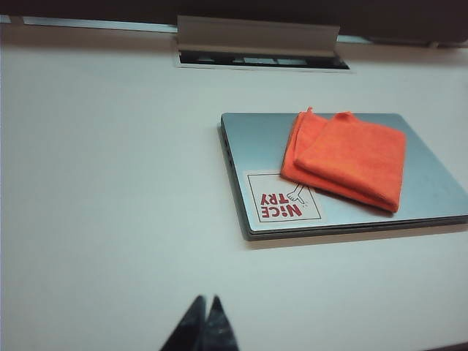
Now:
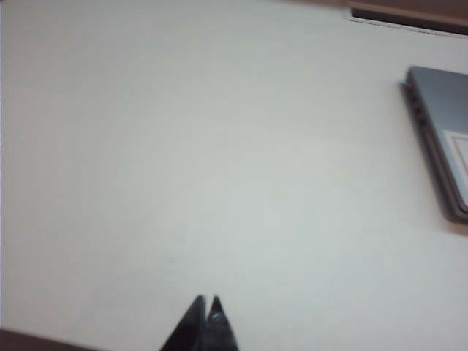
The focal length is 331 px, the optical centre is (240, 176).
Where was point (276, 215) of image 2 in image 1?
[119, 275]
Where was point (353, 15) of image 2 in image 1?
[181, 61]
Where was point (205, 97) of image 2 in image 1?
[48, 176]
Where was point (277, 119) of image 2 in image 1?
[117, 184]
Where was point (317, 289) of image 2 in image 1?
[153, 326]
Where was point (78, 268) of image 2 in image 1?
out of view
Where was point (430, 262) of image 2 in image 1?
[232, 277]
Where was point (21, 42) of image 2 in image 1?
out of view
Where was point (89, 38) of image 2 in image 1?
out of view
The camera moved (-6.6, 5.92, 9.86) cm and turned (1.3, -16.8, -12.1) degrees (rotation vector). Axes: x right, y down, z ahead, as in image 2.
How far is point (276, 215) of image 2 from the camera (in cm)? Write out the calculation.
In image 1: (119, 275)
Lens distortion: small
Without the rotation = (119, 275) rotated by (-1.3, 16.8, 12.1) degrees = (203, 260)
Parallax in x = 203 - 276 = -73 px
Pixels from centre = 203 - 240 = -37 px
Depth = (focal length · move right - pixels from centre · move ahead) / parallax = (331 · (-6.6) - (-37) · 9.86) / (-73) = (-2184.6 - (-364.82)) / (-73) = -1819.78 / (-73) = 24.9 cm
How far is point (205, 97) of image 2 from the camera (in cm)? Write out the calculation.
In image 1: (48, 176)
Lens distortion: small
Without the rotation = (48, 176) rotated by (-1.3, 16.8, 12.1) degrees = (164, 157)
Parallax in y = 157 - 97 = 60 px
Pixels from centre = 157 - 176 = -19 px
Depth = (focal length · move down - pixels from centre · move ahead) / parallax = (331 · 5.92 - (-19) · 9.86) / 60 = (1959.52 - (-187.34)) / 60 = 2146.86 / 60 = 35.8 cm
